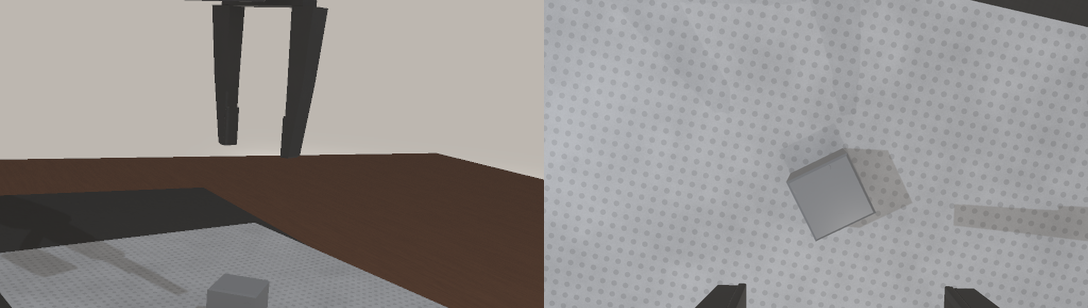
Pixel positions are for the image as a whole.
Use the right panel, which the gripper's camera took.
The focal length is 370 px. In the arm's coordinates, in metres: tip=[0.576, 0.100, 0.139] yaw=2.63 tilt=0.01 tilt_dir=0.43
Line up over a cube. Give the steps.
Cube: pixel (830, 194)
Going straight down, the gripper lands at: (831, 215)
Gap right in the image ~ -0.001 m
Gap up in the image ~ 0.013 m
Image right, in the arm's axes = (cos(yaw), sin(yaw)) = (cos(2.63), sin(2.63)) = (-0.872, 0.490)
Image up, in the arm's axes = (-sin(yaw), cos(yaw)) = (-0.490, -0.872)
Move = gap right * image right + gap up * image up = -0.001 * (-0.872, 0.490) + 0.013 * (-0.490, -0.872) = (-0.005, -0.012) m
Goal = tip + move = (0.576, 0.100) + (-0.005, -0.012) = (0.571, 0.088) m
Distance to move = sqrt((-0.005)**2 + (-0.012)**2) = 0.013 m
Already lined up (within 0.02 m)? 0.013 < 0.02, so yes
